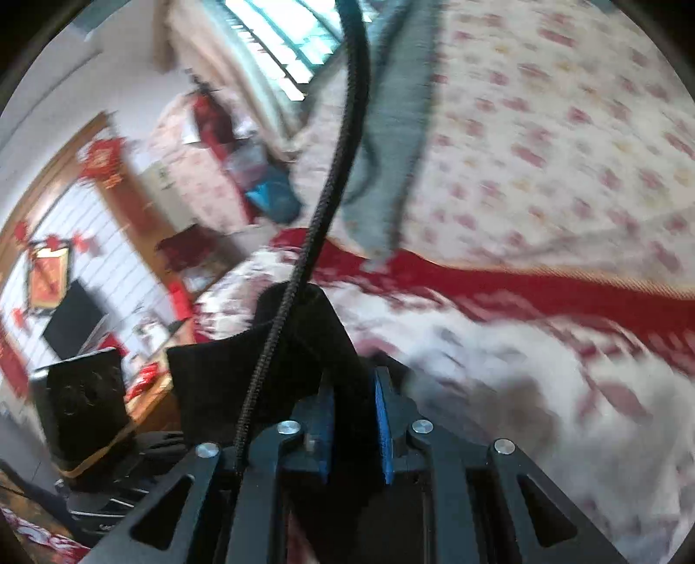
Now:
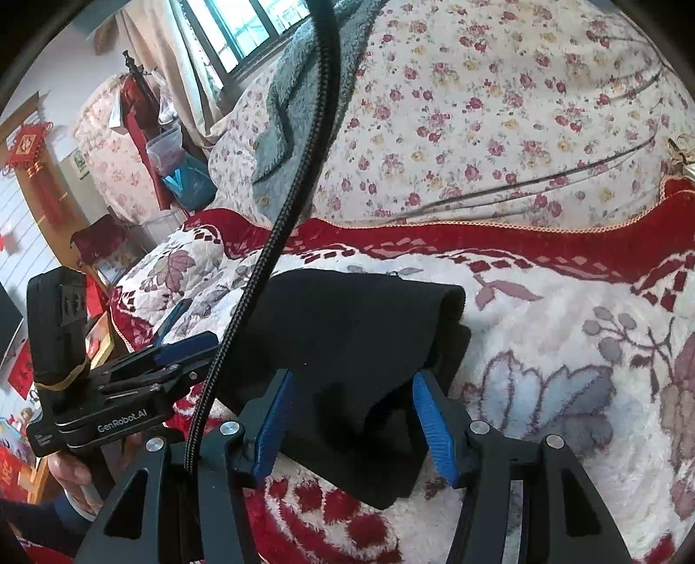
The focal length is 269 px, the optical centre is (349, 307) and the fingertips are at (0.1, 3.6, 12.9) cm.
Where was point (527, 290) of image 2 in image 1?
[636, 401]
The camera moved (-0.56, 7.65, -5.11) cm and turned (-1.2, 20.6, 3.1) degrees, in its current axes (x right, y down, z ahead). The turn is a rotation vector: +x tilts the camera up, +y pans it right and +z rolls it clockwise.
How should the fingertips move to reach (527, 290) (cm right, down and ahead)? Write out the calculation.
Match in image 1: (636, 401)
Lens distortion: too large to triangulate
Depth by eye ≈ 23.5 cm
Right of the camera ≈ 18.5 cm
Down from the camera ≈ -1.8 cm
Offset = (right, down, depth) - fingertips = (18.5, -1.8, 23.5) - (0.1, 3.6, 12.9) = (18.4, -5.4, 10.6) cm
Between the fingers? no
